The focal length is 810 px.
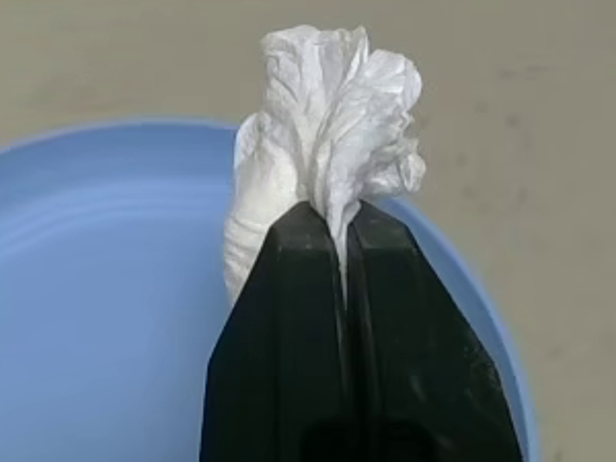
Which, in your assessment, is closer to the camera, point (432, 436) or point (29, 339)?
point (432, 436)

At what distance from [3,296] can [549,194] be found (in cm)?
17.9

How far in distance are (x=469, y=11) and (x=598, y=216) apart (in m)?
0.118

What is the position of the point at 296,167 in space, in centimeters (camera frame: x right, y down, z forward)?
(-0.2, -1.0, 13.0)

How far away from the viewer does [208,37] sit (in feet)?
1.068

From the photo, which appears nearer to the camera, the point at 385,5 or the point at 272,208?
the point at 272,208

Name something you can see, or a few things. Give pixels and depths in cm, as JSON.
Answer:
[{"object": "crumpled white tissue wad", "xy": [325, 132], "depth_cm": 12.7}]

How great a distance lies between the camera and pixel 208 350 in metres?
0.217

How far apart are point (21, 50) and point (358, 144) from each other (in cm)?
23.3

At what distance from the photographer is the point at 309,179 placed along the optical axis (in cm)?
12.8

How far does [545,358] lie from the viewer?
0.779 feet

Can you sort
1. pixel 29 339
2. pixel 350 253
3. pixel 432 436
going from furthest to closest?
1. pixel 29 339
2. pixel 350 253
3. pixel 432 436

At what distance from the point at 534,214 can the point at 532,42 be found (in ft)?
0.313

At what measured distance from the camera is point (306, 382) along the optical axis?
89mm

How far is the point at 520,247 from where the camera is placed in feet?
0.862

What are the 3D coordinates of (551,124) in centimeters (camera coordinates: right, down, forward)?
(9.0, -4.0, 30.0)

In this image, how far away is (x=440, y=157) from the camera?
288 mm

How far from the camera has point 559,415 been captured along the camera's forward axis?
0.741ft
